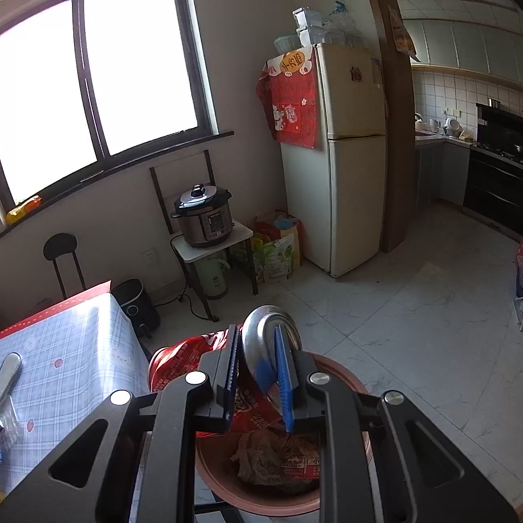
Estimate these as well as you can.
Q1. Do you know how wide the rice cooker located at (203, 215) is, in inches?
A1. I'd put it at 11 in.

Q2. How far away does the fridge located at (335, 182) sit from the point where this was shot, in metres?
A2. 1.15 m or so.

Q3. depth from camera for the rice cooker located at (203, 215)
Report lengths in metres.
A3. It's roughly 1.11 m from the lens.

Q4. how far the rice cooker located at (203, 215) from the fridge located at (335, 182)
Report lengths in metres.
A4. Roughly 0.67 m.

